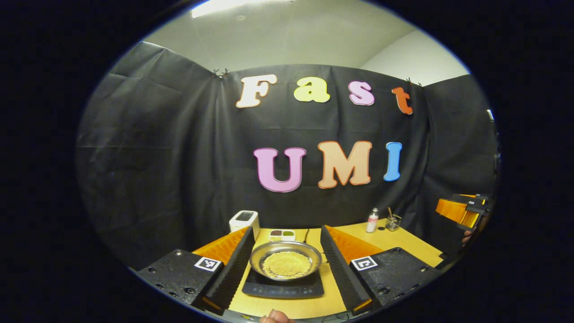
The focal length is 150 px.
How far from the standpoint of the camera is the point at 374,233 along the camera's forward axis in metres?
0.72

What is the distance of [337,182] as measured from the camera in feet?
2.87

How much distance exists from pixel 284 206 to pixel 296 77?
98.1 cm

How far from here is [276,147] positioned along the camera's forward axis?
858 millimetres

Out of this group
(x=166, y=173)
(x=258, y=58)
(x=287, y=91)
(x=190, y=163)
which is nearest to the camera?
(x=166, y=173)

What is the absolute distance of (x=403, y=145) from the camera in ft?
2.75

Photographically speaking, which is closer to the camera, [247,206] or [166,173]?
[166,173]

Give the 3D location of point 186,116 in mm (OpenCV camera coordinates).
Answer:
(-577, -310, 633)

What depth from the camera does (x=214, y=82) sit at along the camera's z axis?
0.82 metres

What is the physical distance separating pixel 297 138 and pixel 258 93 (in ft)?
1.39

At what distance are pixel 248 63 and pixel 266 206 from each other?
62.23 inches

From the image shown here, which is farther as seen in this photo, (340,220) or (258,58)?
(258,58)

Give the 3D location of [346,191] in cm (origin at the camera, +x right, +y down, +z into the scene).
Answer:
(39.6, 20.7, 88.2)

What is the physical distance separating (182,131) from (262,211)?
29.76 inches

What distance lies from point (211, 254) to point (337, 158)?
868 millimetres

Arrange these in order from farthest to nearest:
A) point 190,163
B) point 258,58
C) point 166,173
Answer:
1. point 258,58
2. point 190,163
3. point 166,173

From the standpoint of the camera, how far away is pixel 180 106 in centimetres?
57.8

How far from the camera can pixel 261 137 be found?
85.2 cm

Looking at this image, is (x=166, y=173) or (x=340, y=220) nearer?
(x=166, y=173)

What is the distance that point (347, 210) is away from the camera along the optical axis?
0.90 m

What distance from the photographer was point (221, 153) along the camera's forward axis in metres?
0.86

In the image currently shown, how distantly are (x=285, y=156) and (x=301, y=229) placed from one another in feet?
1.91

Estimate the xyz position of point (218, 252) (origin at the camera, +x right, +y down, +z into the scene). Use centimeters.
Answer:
(-5.5, 8.0, 8.4)
